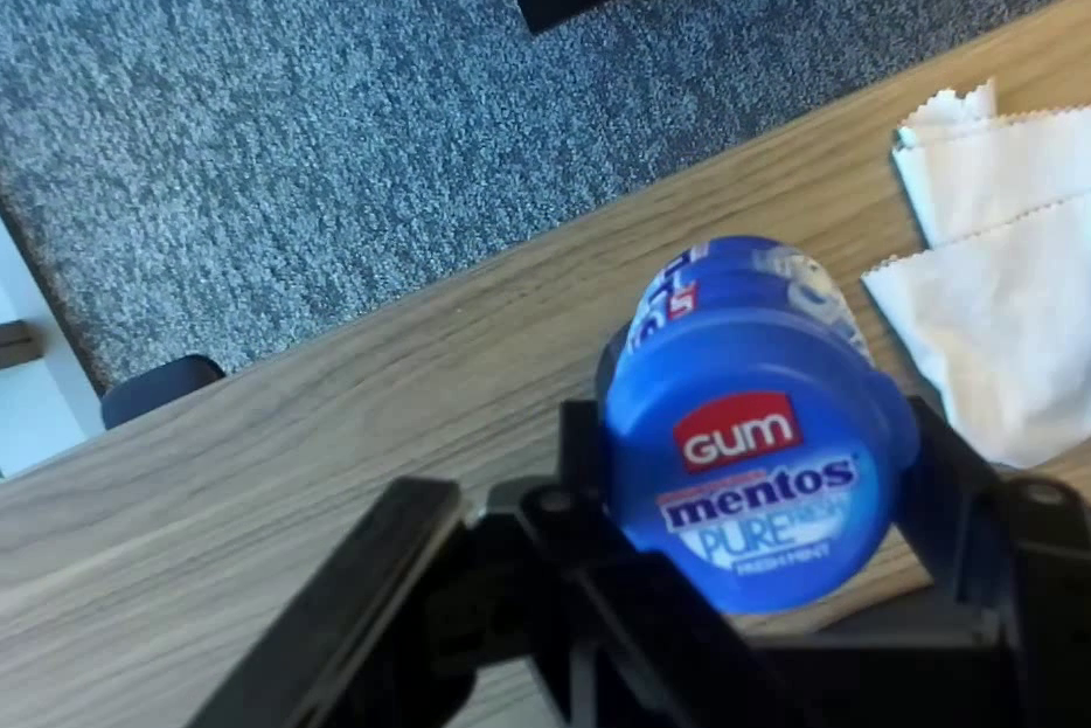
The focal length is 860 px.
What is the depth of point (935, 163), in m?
0.314
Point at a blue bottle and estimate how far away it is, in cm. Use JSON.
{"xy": [756, 418], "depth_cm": 13.9}
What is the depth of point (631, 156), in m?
1.057
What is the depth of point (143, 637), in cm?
41.4
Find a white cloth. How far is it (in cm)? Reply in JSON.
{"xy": [1051, 317], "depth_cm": 31.7}
